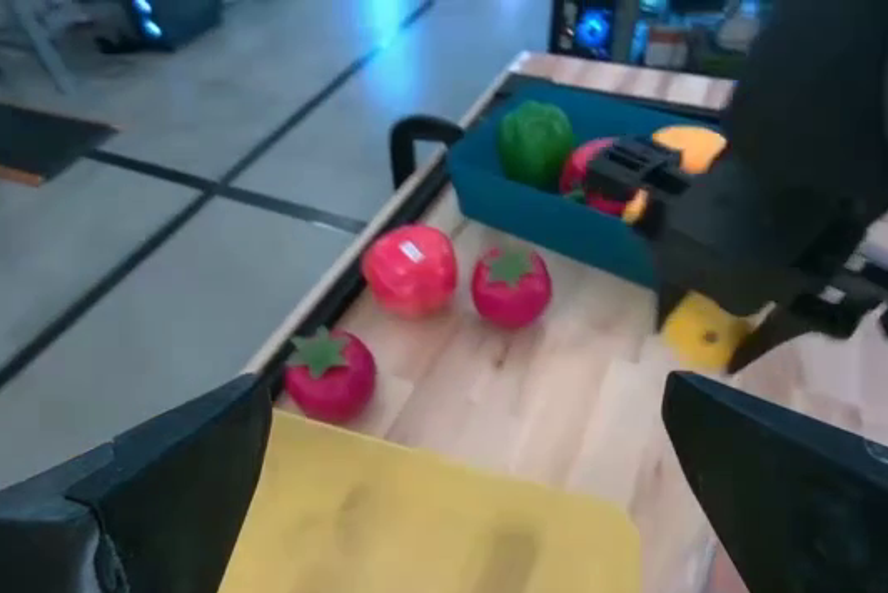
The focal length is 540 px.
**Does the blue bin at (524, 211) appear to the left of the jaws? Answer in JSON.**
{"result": false}

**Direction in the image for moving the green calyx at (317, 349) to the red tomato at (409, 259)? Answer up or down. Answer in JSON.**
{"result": "up"}

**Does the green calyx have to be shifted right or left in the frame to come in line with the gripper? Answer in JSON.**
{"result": "right"}

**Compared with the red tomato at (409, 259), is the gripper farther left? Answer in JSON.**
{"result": false}

